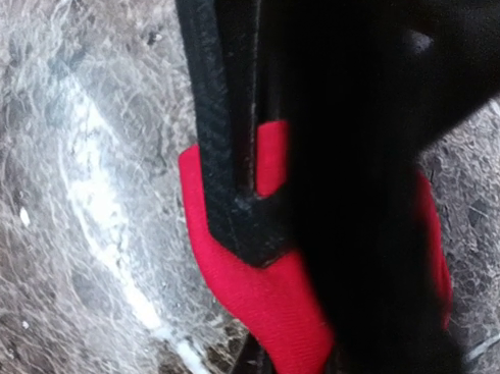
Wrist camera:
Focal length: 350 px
Is the gripper pointing at the red fabric sock tightly enough, meaning within 27mm? Write 1 for yes and 0 for no.
1

